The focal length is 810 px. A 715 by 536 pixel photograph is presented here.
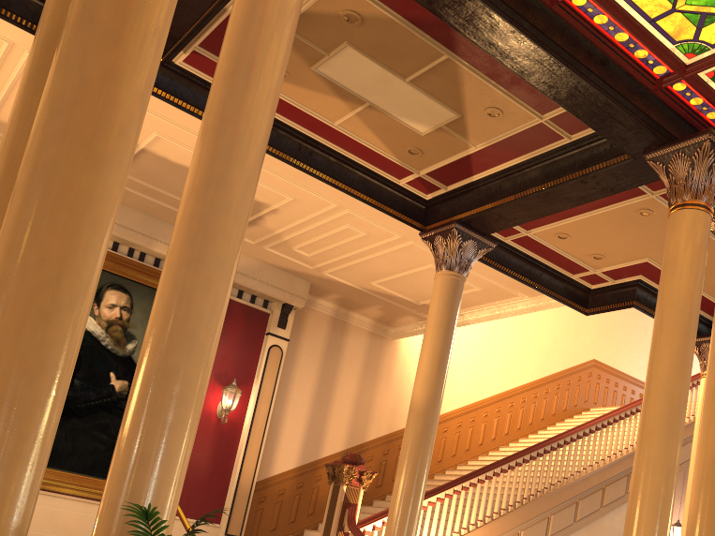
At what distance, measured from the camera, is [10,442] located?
2749 mm

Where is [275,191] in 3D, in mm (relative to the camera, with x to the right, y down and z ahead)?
(-1024, -909, 10584)

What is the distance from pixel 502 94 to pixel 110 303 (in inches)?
276

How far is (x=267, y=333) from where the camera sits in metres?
13.3

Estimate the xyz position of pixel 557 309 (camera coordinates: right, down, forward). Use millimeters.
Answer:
(4358, 881, 17668)

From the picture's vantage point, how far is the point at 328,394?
14089 millimetres

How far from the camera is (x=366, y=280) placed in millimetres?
12967

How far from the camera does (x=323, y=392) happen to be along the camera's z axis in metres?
14.1

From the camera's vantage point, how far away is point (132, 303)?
12293 mm

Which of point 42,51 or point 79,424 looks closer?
point 42,51

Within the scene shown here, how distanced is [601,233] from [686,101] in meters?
2.75

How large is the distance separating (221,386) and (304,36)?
6.78 m

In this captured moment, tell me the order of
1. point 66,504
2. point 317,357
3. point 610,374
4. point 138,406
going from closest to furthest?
1. point 138,406
2. point 66,504
3. point 317,357
4. point 610,374

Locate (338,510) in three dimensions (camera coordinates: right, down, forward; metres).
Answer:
(-0.21, 2.83, 9.35)

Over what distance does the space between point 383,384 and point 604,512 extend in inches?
184

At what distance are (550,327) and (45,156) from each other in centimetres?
1541

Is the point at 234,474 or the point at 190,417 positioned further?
the point at 234,474

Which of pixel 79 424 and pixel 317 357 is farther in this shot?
pixel 317 357

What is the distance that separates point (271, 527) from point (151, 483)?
9.76 m

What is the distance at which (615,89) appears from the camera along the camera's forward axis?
21.8 feet

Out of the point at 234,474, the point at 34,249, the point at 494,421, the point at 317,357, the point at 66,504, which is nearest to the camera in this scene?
the point at 34,249

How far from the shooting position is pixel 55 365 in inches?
114

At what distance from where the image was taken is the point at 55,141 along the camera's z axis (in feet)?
10.1
